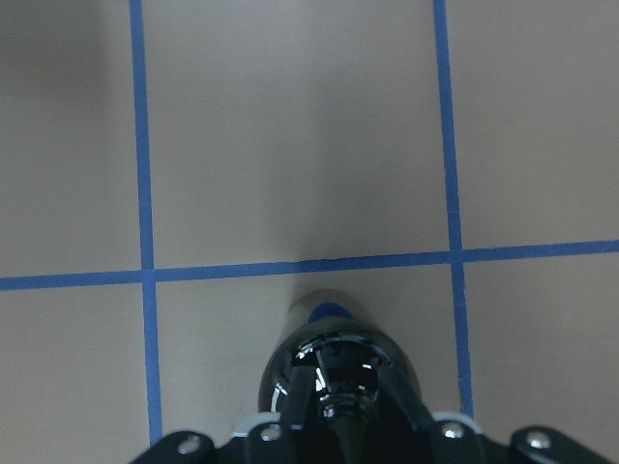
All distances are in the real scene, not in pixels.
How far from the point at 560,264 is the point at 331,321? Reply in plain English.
Roughly 231 mm.
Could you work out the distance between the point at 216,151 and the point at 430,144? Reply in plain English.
I'd say 169 mm.
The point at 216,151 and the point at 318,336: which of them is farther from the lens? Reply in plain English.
The point at 216,151, by depth.
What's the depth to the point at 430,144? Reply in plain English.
352 mm.
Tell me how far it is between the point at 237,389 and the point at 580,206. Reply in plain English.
304 mm
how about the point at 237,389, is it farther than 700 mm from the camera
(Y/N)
N
